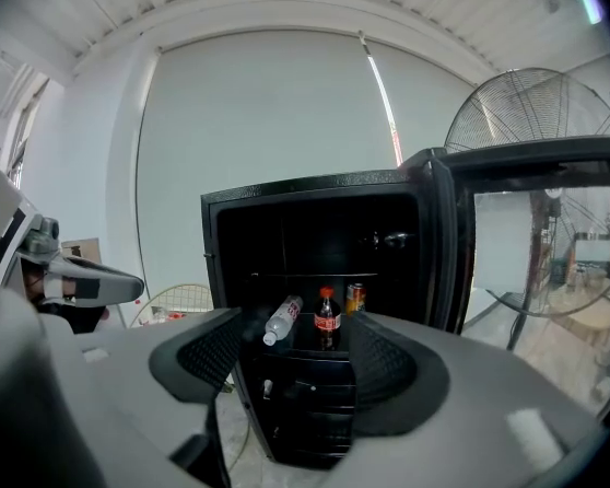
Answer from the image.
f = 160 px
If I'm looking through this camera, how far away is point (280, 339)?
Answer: 41.2 centimeters
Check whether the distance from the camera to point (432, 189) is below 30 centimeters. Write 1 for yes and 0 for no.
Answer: 1
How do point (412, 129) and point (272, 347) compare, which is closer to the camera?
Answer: point (272, 347)
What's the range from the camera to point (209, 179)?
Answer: 79.4 centimeters
